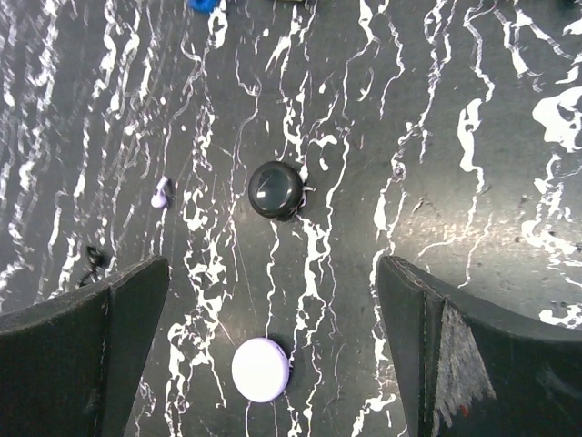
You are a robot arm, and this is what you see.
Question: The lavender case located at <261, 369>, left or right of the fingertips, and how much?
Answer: Left by 1.6 centimeters

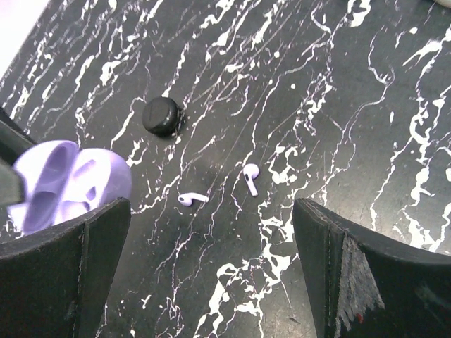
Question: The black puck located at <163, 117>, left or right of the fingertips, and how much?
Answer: Left by 6.4 centimeters

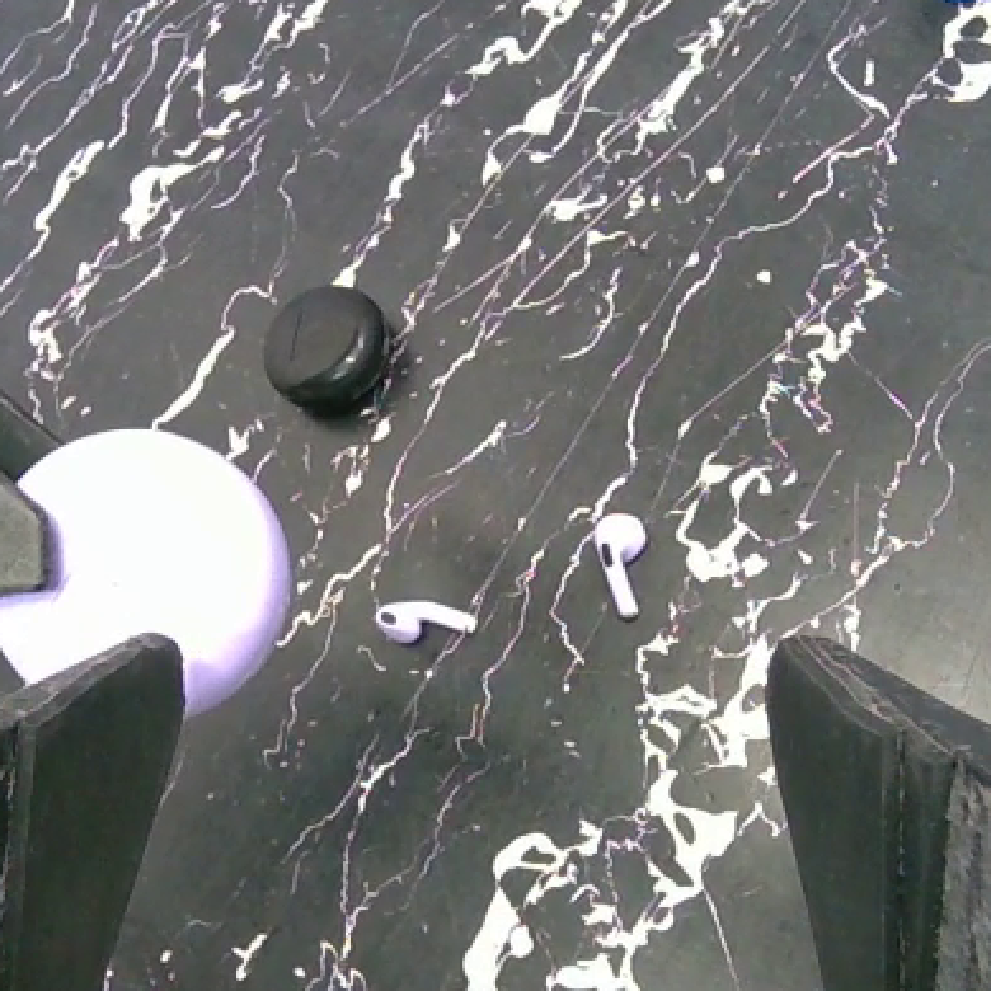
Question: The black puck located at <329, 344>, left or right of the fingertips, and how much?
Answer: Left by 6.1 centimeters

